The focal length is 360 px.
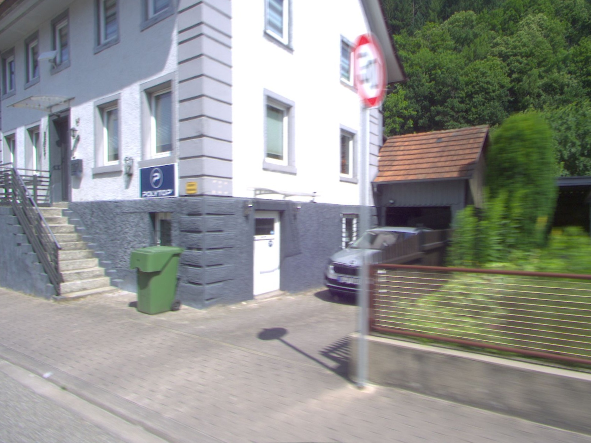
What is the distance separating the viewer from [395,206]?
40.1 feet

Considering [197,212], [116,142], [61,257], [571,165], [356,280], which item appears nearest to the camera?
[197,212]

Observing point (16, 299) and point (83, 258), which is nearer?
point (16, 299)

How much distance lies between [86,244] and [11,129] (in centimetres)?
625

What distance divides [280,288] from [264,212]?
69.6 inches

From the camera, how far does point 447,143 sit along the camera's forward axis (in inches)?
490

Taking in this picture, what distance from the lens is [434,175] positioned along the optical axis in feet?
36.8

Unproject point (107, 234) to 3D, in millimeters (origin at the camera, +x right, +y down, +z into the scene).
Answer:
(-4284, 280, 8413)

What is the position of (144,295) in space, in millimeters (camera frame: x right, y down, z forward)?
(-2489, 1183, 6042)

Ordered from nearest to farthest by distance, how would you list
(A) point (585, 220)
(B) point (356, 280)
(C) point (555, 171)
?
1. (C) point (555, 171)
2. (B) point (356, 280)
3. (A) point (585, 220)

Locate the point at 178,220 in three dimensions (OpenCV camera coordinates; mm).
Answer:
(-2182, -13, 6853)

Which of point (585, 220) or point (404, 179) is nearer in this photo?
point (404, 179)

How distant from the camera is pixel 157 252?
5933 millimetres

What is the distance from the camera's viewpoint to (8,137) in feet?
40.0

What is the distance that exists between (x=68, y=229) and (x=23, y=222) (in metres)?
0.95

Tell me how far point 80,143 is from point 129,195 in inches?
97.8

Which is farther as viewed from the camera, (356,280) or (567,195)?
(567,195)

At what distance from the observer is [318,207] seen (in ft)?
30.9

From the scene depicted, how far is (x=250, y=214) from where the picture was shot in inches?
288

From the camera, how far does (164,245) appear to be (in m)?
7.54

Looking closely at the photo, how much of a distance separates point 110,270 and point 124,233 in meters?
0.92

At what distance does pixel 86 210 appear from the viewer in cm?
891

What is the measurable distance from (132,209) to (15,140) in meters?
7.74
